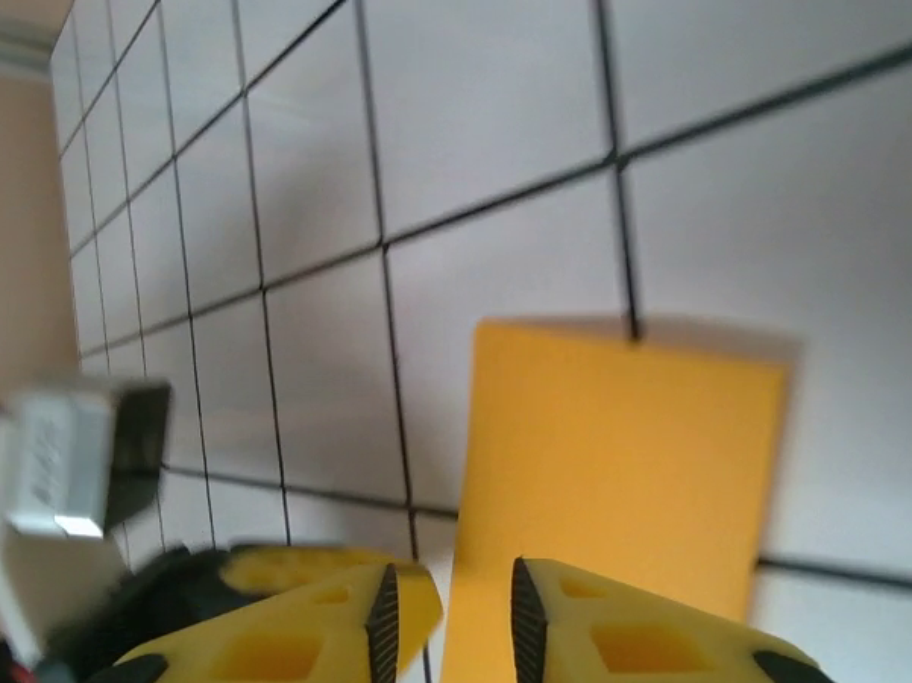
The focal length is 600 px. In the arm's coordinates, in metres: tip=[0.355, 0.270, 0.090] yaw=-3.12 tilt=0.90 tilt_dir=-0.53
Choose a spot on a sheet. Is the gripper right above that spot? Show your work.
Sheet: at (618, 457)
Where the gripper would land: (692, 498)
Gap right in the image ≈ -0.020 m
Gap up in the image ≈ 0.007 m
Image right, in the arm's axes = (cos(yaw), sin(yaw)) = (cos(-3.12), sin(-3.12)) = (-1.000, -0.022)
Image up, in the arm's axes = (-sin(yaw), cos(yaw)) = (0.022, -1.000)
Move = gap right × image right + gap up × image up = -0.020 × (-1.000, -0.022) + 0.007 × (0.022, -1.000) = (0.020, -0.007) m
Target = tip + move = (0.355, 0.270) + (0.020, -0.007) = (0.375, 0.263) m
Distance to move = √(0.020² + (-0.007)²) = 0.021 m
Lined up (within 0.02 m)? 0.021 ≥ 0.02, so no
